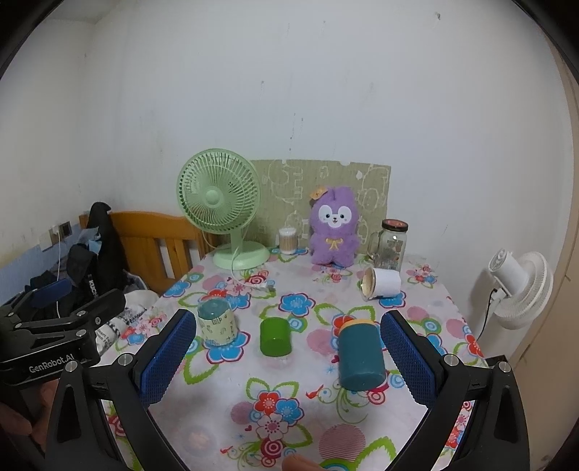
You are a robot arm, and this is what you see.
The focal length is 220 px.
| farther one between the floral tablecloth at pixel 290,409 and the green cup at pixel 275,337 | green cup |
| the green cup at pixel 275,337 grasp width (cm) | 4.9 |
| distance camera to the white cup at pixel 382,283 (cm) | 43.8 |
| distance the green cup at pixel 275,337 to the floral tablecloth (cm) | 11.4 |
